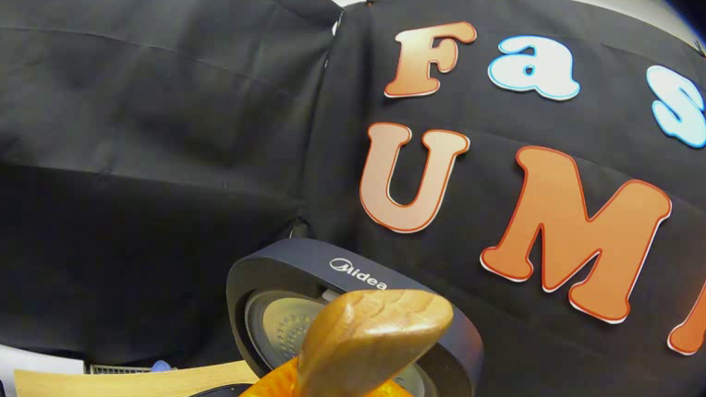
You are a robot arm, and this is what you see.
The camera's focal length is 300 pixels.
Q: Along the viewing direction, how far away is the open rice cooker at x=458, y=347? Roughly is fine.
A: ~0.12 meters.
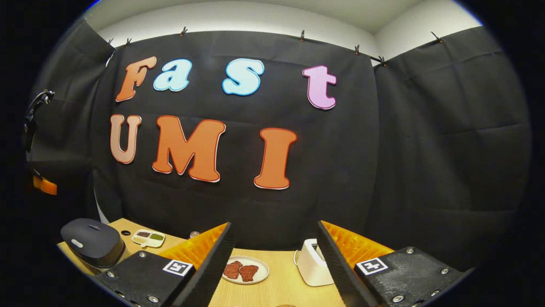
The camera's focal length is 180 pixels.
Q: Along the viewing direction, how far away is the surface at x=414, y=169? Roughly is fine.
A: ~0.62 meters.
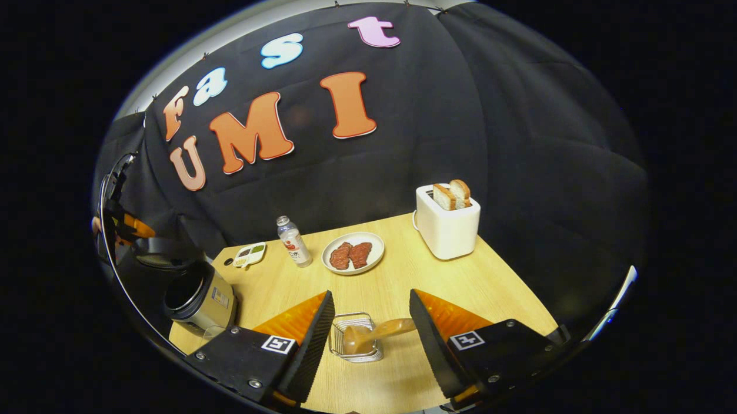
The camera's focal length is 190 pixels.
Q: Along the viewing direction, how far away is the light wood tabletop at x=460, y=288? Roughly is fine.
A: ~0.35 meters.
